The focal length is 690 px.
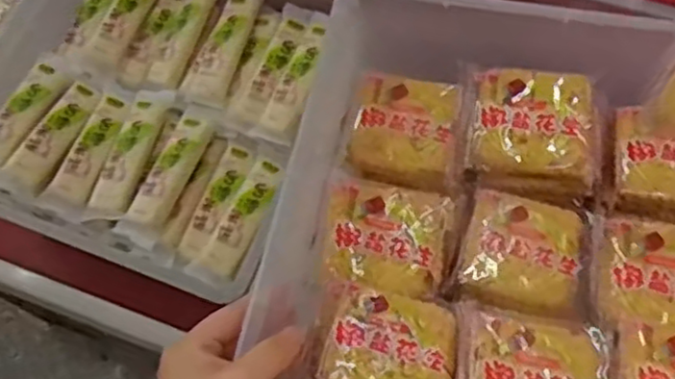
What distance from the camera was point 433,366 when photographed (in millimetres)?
388

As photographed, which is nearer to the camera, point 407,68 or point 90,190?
point 407,68

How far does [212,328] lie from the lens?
1.203ft

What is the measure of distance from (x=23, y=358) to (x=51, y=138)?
35.44 inches

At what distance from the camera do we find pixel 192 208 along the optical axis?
58.7 cm

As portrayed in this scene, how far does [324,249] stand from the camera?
0.443 meters

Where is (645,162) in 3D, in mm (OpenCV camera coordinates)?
(198, -18, 444)

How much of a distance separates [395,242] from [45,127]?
0.346 m

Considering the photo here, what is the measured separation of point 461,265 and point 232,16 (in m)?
0.334

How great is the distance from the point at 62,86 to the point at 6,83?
0.169 feet

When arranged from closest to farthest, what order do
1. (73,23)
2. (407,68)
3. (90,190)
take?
(407,68) < (90,190) < (73,23)

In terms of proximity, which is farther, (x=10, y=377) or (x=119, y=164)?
(x=10, y=377)

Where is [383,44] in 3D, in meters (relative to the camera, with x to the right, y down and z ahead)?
(0.033, -0.105, 0.500)

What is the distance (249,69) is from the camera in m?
0.622

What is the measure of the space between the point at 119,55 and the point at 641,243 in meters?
0.470

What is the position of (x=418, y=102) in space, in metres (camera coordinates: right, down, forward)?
(0.056, -0.060, 0.475)

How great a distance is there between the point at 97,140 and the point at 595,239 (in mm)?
417

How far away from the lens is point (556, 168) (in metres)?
0.443

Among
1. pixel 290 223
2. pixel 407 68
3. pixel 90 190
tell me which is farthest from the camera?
pixel 90 190

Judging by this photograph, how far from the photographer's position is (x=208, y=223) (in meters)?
0.580

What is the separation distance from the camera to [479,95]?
467mm

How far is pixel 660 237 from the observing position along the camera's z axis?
423mm

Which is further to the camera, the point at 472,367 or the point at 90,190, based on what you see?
the point at 90,190
